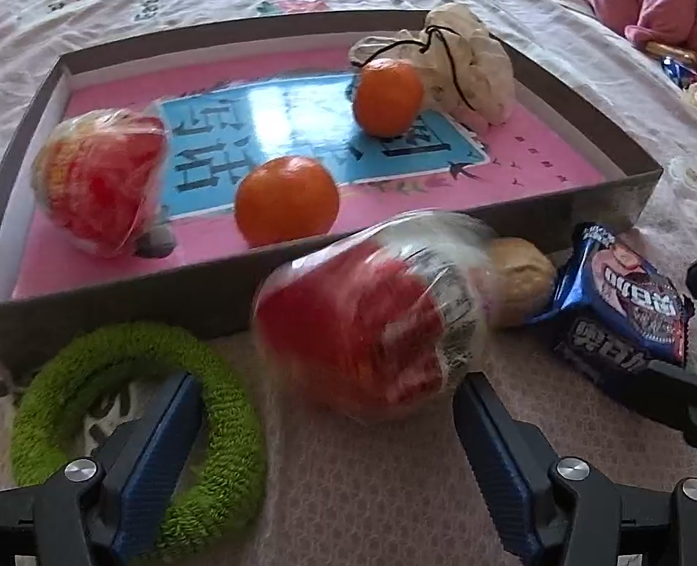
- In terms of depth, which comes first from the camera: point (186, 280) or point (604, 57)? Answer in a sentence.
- Point (186, 280) is nearer.
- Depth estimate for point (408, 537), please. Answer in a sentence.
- That's 11 cm.
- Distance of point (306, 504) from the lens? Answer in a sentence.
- I'd estimate 11 cm.
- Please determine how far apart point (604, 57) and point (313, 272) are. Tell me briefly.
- approx 45 cm
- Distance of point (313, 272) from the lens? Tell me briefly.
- About 11 cm from the camera.
